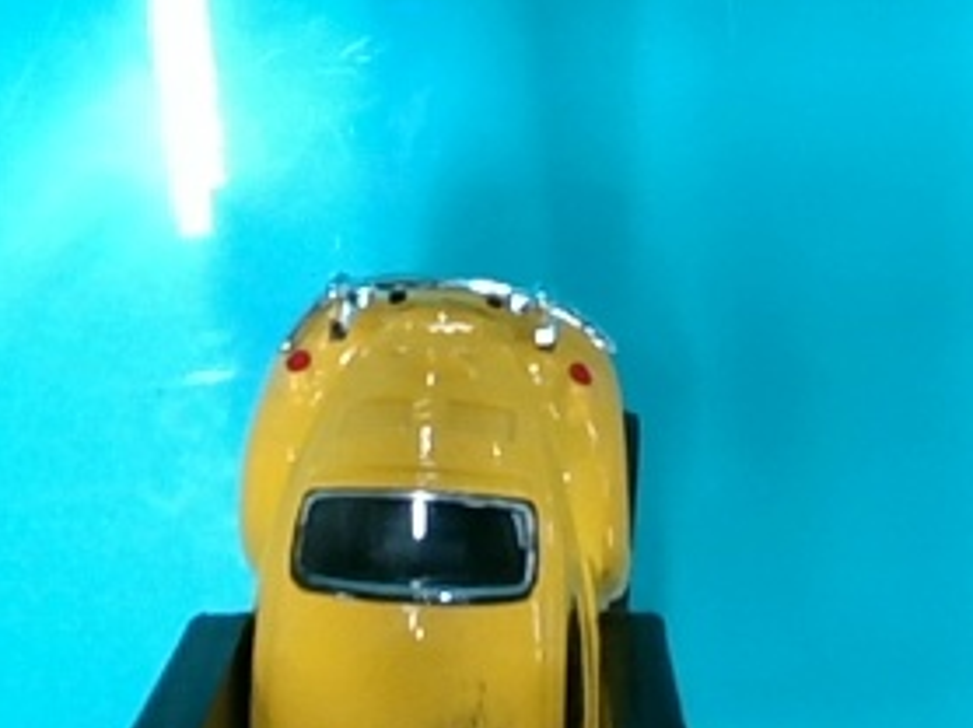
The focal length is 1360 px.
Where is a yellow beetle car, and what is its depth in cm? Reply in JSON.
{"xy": [439, 442], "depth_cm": 14.8}
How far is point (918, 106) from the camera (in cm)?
25.4
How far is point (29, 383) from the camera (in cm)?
25.3
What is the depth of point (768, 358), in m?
0.260
